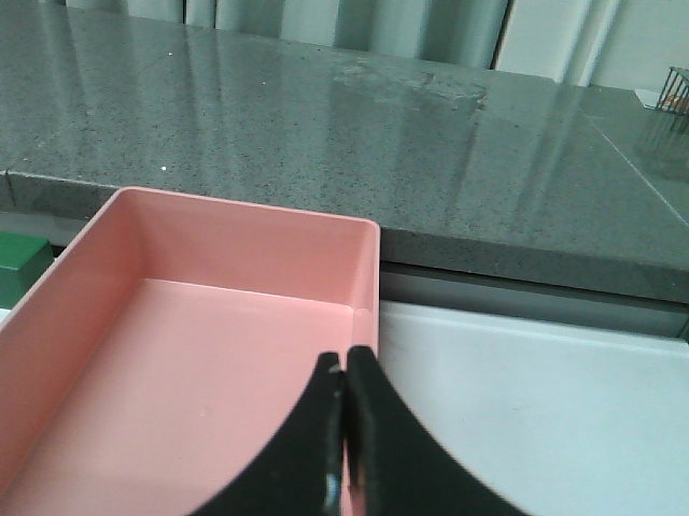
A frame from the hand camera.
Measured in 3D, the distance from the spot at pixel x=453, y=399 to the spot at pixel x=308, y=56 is 69.0 cm.
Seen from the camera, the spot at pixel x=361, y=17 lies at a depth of 102.3 cm.
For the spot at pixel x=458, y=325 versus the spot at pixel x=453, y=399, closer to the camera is the spot at pixel x=453, y=399.
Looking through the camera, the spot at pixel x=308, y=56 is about 94.2 cm away.
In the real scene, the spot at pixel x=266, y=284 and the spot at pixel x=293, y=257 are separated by 4.5 cm, point to point.
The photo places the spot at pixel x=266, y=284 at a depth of 52.6 cm.
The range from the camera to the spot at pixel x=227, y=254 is 50.8 cm.
